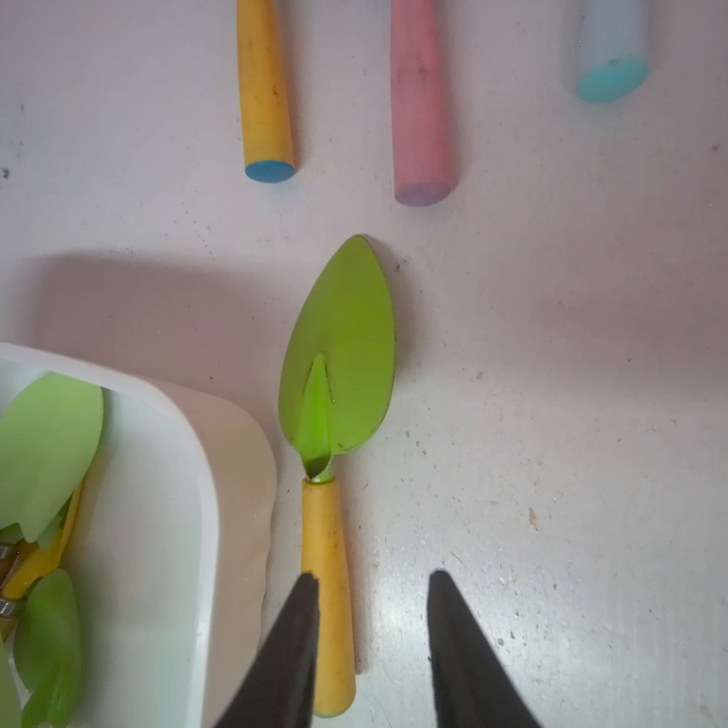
To keep a tool well away from the lime shovel near x=33, y=458, on which side of the pointed green shovel near x=340, y=355 should it wait, left or right in the image? -> right
If the lime shovel near x=33, y=458 should be pushed toward the pointed green shovel near x=340, y=355, do the fingers go on its left or right side in the camera image? -> left
